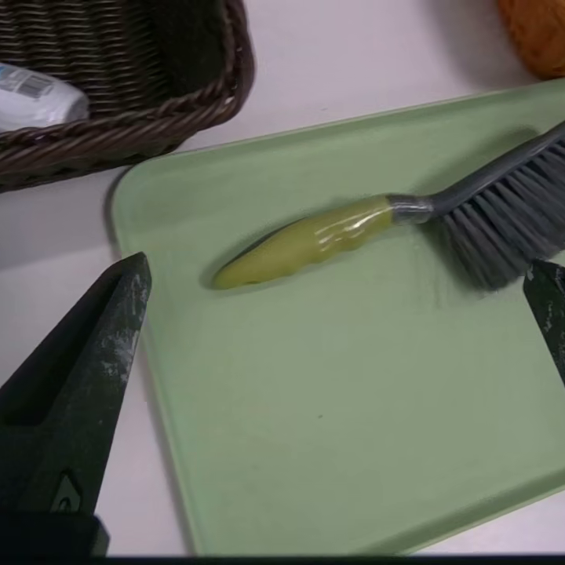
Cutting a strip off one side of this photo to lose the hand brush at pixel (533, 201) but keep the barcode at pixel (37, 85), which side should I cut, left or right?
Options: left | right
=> right
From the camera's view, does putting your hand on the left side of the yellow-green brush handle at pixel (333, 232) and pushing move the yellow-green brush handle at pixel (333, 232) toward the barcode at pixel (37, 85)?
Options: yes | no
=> no
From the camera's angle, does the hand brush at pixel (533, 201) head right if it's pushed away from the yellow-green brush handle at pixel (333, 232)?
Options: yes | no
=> yes
